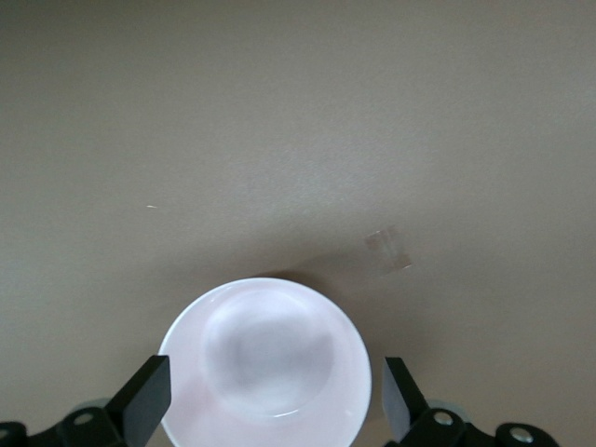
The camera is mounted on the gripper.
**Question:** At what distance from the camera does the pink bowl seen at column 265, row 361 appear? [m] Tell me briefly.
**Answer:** Approximately 0.241 m.

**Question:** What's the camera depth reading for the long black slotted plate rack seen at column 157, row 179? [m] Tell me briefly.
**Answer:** No long black slotted plate rack in view, so I can't say.

